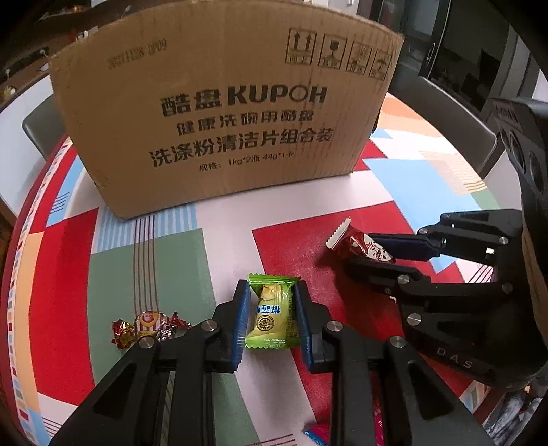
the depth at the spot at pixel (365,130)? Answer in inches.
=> Somewhere near 6.0 inches.
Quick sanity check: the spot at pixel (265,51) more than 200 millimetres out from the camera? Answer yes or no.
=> No.
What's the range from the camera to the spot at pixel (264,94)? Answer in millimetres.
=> About 106 millimetres from the camera.
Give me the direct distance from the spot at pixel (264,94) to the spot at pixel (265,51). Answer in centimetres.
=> My estimate is 2.8 centimetres.
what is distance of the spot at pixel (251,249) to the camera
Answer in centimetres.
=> Estimated at 15.3 centimetres.
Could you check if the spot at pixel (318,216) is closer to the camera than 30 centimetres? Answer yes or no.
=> Yes.
